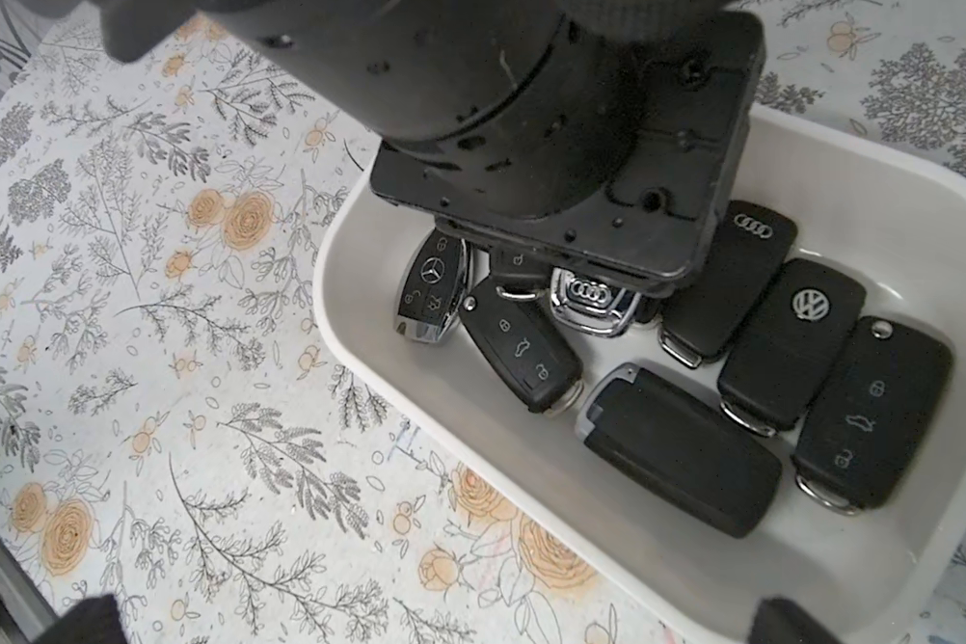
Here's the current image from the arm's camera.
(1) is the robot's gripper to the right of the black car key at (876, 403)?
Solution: no
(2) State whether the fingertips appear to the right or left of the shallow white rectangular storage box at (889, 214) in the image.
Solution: left
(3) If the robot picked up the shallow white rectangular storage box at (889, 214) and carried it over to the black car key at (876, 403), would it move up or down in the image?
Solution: down
